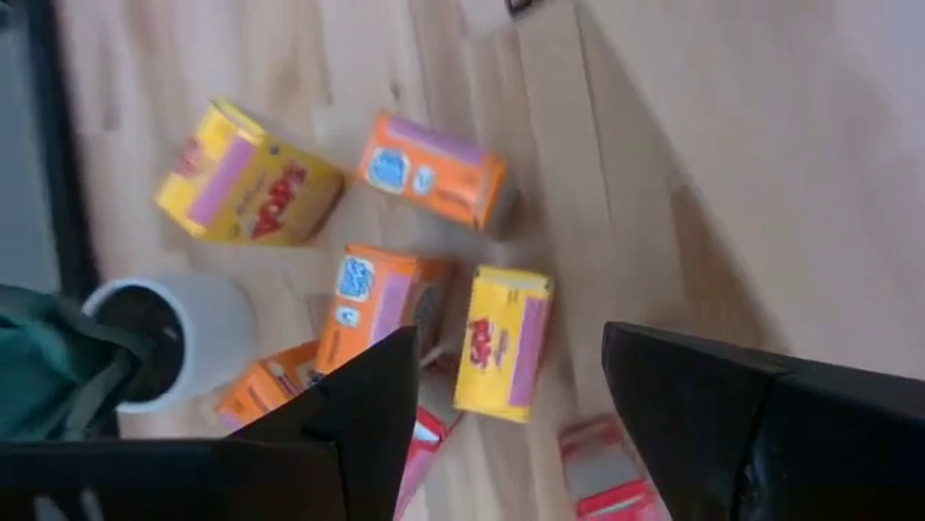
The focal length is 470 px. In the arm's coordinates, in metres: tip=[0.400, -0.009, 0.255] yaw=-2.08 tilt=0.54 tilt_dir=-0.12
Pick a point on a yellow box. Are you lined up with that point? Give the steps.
Yellow box: at (503, 343)
Spot straight below the gripper: (545, 339)
Error right in the image: about -0.020 m
Error up in the image: about -0.002 m
Image right, in the arm's axes = (cos(yaw), sin(yaw)) = (cos(-2.08), sin(-2.08)) = (-0.487, -0.873)
Image up, in the arm's axes = (-sin(yaw), cos(yaw)) = (0.873, -0.487)
Move = error right * image right + error up * image up = -0.020 * (-0.487, -0.873) + (-0.002) * (0.873, -0.487) = (0.008, 0.018) m
Goal = tip + move = (0.400, -0.009) + (0.008, 0.018) = (0.408, 0.009) m
Length of the move = sqrt(0.008^2 + 0.018^2) = 0.01970 m
Lined up (within 0.02 m)? 0.01970 < 0.02, so yes
